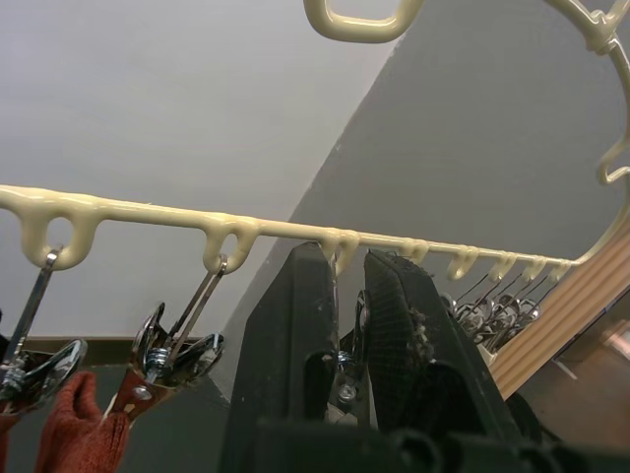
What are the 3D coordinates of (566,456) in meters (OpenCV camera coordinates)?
(0.034, 0.030, 0.052)

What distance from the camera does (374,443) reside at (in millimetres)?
49

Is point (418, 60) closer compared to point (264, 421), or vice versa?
point (264, 421)

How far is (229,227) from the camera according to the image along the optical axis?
118 mm

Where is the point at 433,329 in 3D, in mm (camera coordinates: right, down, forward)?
(21, 16, 67)

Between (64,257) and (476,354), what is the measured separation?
0.358 ft

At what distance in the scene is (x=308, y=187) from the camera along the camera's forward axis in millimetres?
1038

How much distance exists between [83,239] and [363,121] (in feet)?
2.841

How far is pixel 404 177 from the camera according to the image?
85.3 cm

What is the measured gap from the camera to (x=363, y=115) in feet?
2.977

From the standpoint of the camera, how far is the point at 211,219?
4.46 inches

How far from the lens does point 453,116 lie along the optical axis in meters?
0.798

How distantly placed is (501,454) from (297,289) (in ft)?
0.132

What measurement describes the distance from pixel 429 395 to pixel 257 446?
30mm

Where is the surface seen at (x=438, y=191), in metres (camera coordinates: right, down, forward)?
(0.262, -0.096, 0.813)

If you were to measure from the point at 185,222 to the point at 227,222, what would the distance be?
0.012m

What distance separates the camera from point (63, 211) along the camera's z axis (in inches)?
3.89

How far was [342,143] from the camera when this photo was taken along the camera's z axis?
0.938 meters

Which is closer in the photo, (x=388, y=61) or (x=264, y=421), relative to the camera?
(x=264, y=421)
